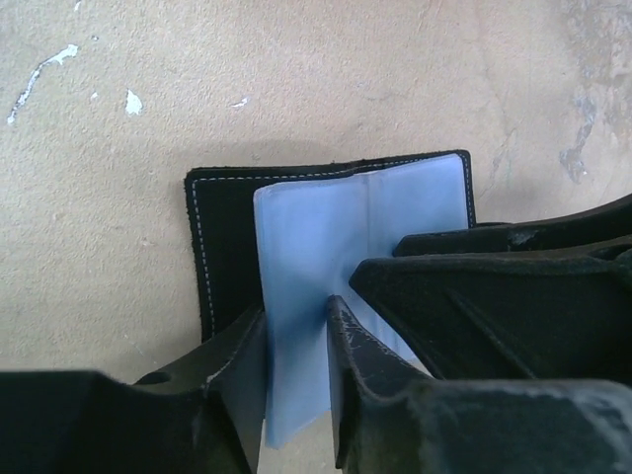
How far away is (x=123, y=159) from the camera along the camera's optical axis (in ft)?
0.415

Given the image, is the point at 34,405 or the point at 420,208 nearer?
the point at 34,405

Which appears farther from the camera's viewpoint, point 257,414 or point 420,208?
point 420,208

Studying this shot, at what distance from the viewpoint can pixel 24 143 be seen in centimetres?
11.3

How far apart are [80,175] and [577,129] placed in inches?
11.39

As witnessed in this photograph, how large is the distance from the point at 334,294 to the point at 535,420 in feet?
0.409

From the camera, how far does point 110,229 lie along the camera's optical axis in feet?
0.418

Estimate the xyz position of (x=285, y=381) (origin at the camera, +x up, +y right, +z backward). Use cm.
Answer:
(-5.3, -1.3, -14.5)

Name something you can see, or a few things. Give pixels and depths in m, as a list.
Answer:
- blue sleeve (316, 238): 0.146 m

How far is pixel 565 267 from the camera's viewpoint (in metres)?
0.100

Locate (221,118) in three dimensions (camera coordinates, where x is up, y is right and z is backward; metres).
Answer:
(0.045, -0.036, -0.141)

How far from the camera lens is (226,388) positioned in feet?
0.227

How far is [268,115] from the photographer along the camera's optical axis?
0.489 feet

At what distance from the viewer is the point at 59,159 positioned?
11.8 centimetres

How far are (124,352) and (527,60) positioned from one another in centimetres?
25.4

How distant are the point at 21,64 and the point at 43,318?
0.251 feet

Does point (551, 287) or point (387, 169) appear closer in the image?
point (551, 287)

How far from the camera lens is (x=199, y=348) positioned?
0.304 feet
